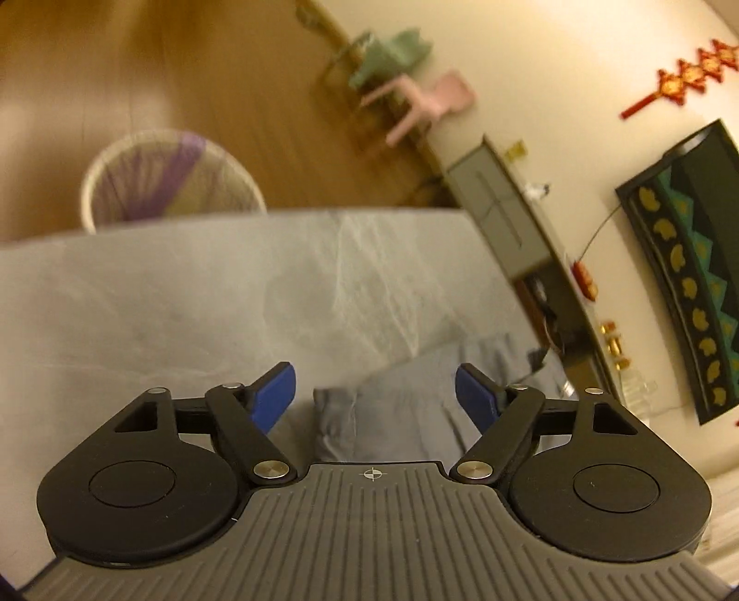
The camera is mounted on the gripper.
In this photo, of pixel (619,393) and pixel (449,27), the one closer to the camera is pixel (619,393).
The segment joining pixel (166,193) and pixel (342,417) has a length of 0.467 m.
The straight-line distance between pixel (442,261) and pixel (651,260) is 1.615 m.
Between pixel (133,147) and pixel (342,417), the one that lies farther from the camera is pixel (133,147).
